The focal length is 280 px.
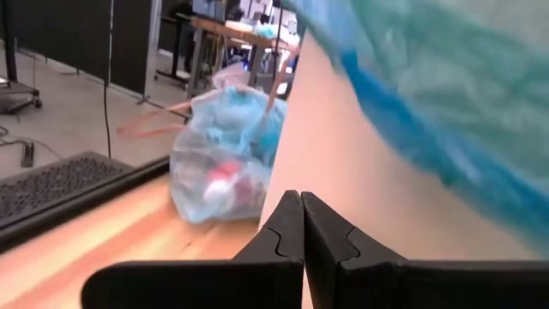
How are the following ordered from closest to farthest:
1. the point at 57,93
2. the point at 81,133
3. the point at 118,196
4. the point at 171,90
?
1. the point at 118,196
2. the point at 81,133
3. the point at 57,93
4. the point at 171,90

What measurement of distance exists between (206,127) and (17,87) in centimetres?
270.6

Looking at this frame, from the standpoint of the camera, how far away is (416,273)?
0.115 ft

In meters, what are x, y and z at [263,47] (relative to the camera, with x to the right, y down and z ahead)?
(-0.108, -0.899, 2.269)

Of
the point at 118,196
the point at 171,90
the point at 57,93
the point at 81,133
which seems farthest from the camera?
the point at 171,90

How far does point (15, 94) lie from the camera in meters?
2.163

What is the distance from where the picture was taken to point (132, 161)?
1939 mm

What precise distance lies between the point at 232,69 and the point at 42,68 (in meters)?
2.273

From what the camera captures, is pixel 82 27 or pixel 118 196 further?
pixel 82 27

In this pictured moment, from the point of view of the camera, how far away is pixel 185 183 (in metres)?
0.374

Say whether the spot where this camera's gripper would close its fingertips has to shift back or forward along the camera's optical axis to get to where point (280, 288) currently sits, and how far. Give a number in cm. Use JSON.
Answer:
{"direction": "back", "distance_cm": 7.4}

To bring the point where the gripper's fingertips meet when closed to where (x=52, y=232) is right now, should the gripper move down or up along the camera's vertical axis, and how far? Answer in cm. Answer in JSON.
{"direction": "down", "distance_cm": 5.9}

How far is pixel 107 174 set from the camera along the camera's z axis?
737mm

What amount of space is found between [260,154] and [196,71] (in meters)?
2.405

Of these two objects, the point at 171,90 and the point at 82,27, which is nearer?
the point at 82,27

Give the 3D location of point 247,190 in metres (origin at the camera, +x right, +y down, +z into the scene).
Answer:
(-0.039, 0.044, 0.368)

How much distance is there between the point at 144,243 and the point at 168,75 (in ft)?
14.564

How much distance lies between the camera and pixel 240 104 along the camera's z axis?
0.414m

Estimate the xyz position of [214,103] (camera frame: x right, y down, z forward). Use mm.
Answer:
(-95, -82, 420)

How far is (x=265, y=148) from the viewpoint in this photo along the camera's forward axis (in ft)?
1.397

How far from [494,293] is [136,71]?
3567 mm

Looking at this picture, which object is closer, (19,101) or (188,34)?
(19,101)

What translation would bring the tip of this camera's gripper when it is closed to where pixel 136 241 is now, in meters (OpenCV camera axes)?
(-0.168, 0.075, 0.201)

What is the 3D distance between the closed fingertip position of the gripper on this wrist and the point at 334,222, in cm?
3.4

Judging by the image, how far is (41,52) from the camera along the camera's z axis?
3248mm

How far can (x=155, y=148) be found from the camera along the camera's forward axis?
221.7cm

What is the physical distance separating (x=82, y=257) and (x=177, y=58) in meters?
4.469
